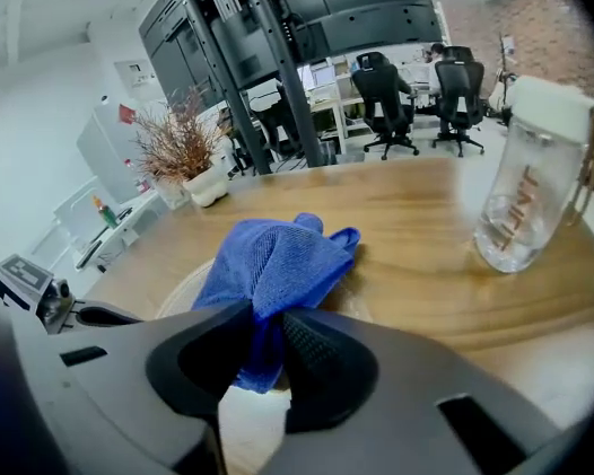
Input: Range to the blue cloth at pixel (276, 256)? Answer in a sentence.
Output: The blue cloth at pixel (276, 256) is at a depth of 11.5 centimetres.
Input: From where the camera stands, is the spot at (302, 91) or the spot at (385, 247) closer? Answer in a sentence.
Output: Between the spot at (385, 247) and the spot at (302, 91), the nearer to the camera turns out to be the spot at (385, 247).
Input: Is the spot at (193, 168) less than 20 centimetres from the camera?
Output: no
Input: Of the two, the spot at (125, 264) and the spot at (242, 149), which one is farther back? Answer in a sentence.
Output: Of the spot at (125, 264) and the spot at (242, 149), the camera is farther from the spot at (242, 149).
